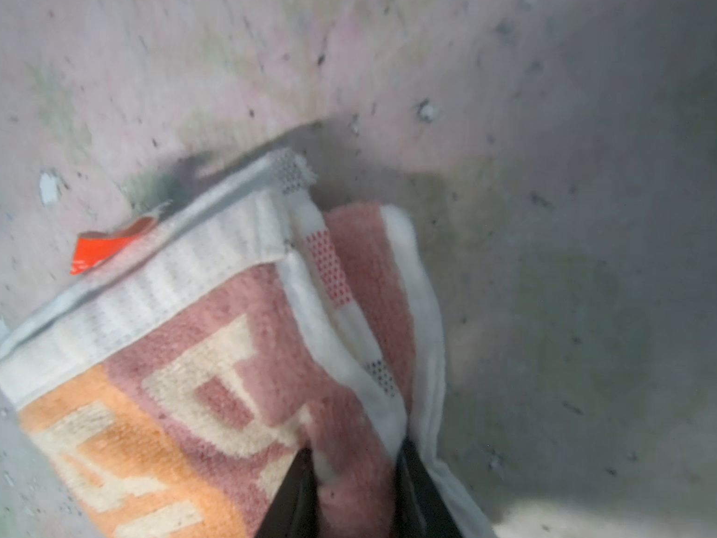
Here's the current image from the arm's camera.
Does the towel at [249, 340] lie on the left-hand or right-hand side of the gripper?
A. right B. left
-> B
In the gripper's own coordinates, how far up or down is the towel at [249, 340] from its approach axis?
A. 3.8 cm up B. 3.8 cm down
-> A
What's the depth of the towel at [249, 340] in this frame?
A. 12.3 cm B. 3.3 cm C. 5.2 cm D. 8.0 cm
-> D
